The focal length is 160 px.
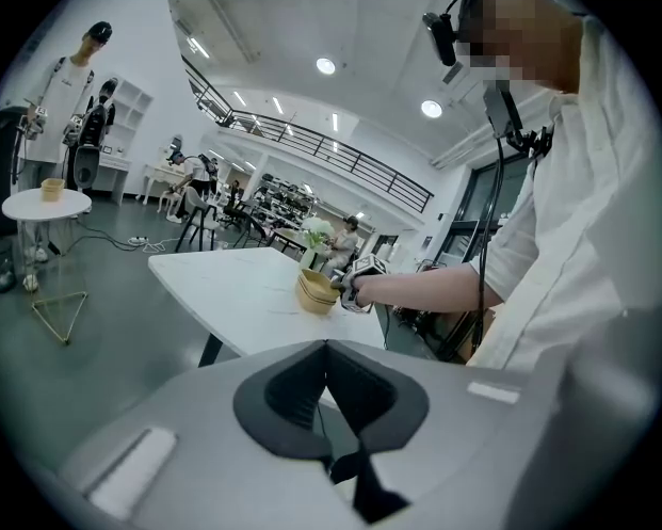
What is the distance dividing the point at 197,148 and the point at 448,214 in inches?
258.57

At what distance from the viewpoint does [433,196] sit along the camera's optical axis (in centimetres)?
413.5

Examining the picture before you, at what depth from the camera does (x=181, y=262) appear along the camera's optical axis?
1.153ft

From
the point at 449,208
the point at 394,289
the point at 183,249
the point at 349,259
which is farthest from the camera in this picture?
the point at 449,208

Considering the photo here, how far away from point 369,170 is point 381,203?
1007mm

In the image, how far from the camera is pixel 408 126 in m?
3.248

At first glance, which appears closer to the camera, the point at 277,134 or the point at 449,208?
the point at 449,208

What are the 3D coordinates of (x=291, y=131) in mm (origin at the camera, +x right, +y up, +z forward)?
(-1167, 4058, 3942)

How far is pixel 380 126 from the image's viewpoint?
12.103 feet

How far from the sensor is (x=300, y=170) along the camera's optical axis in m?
4.303

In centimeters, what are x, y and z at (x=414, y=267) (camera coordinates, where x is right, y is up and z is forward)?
(210.4, -5.7, 381.8)

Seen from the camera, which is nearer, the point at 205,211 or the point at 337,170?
the point at 205,211

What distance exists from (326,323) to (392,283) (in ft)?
0.805

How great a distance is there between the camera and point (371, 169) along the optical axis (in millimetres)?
4172

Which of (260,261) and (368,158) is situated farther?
(368,158)

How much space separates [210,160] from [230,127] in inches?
134.39

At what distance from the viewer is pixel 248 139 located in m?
3.885

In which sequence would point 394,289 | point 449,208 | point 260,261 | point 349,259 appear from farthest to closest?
point 449,208
point 349,259
point 260,261
point 394,289

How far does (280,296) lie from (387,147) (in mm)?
5281

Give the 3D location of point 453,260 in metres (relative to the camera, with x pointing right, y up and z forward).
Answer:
(2.632, 0.084, 2.989)

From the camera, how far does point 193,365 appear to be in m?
0.683

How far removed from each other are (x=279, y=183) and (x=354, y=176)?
222.5cm

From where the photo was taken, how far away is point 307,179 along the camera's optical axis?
4.550m
